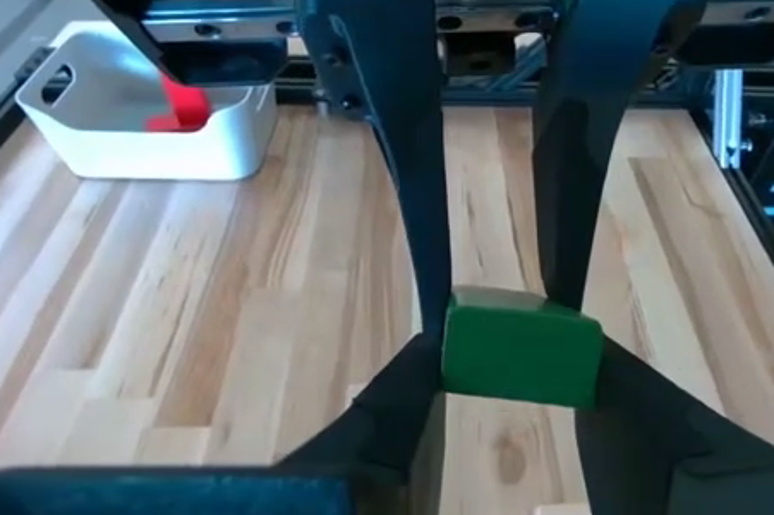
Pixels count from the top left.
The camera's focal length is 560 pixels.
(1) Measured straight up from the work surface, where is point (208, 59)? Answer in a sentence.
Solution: Its height is 27.0 cm.
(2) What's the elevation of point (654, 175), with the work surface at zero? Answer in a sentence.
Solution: It's 0.0 cm up.
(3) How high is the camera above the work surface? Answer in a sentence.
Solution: It's 35.4 cm up.
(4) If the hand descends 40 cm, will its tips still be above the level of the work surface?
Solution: no
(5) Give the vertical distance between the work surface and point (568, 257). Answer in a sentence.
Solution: It's 26.3 cm up.
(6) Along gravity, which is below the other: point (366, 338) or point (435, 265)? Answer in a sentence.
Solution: It's point (366, 338).
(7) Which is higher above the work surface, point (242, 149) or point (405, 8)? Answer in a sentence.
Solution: Point (405, 8) is higher.
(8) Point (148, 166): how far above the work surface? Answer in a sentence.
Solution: It's 1.7 cm up.
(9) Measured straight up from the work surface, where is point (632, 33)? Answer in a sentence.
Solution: It's 29.8 cm up.
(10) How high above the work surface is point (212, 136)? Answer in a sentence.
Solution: It's 5.4 cm up.
